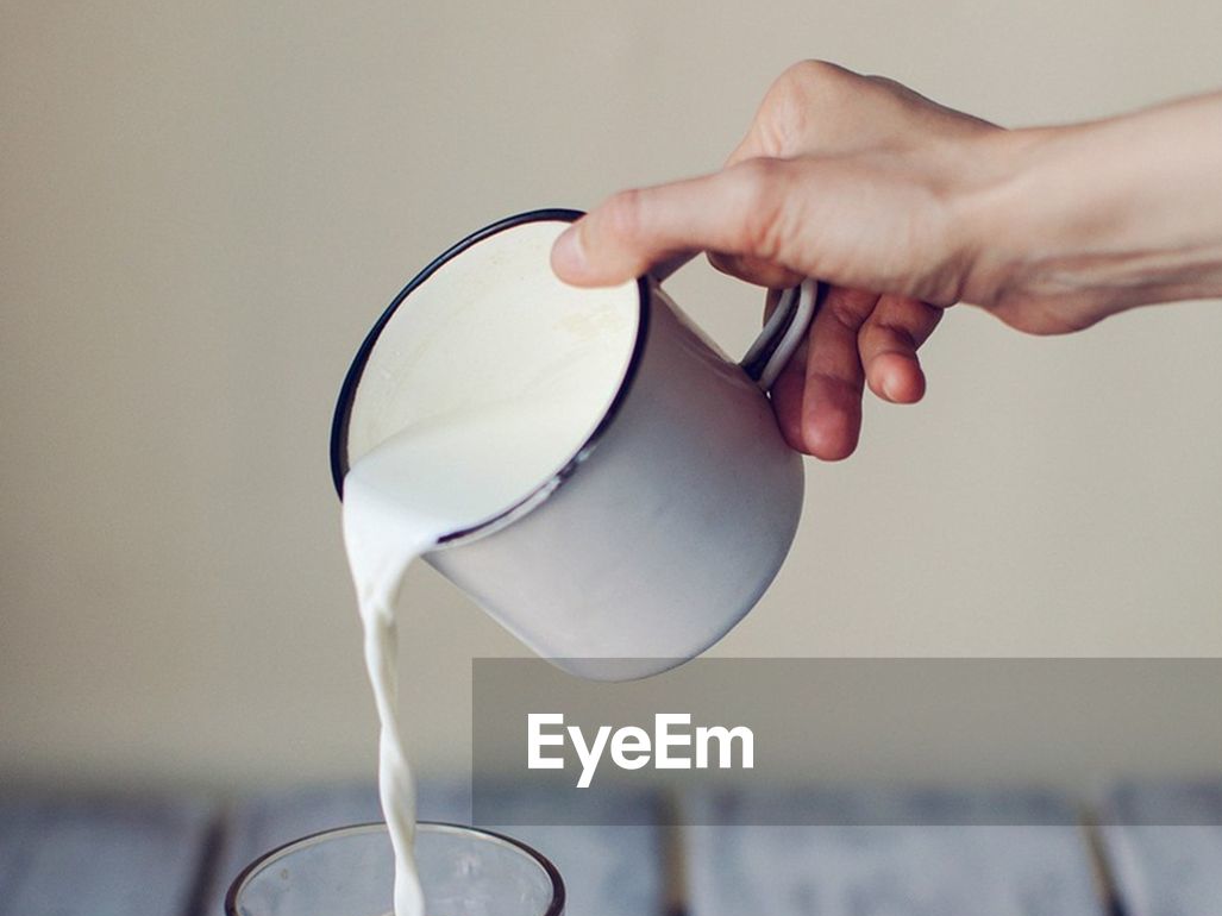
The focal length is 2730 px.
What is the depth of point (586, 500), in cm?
61.6
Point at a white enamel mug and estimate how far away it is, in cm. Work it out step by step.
Pixel: (615, 464)
Edge pixels: (419, 277), (749, 606)
Span in pixels = √((749 - 419)² + (606 - 277)²) = 466 px
True span ≈ 11.1 cm
Distance = focal length · true span / span in pixels = 2730 · 11.1 / 466 = 65.0 cm
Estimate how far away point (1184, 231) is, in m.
0.655
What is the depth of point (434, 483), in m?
0.634
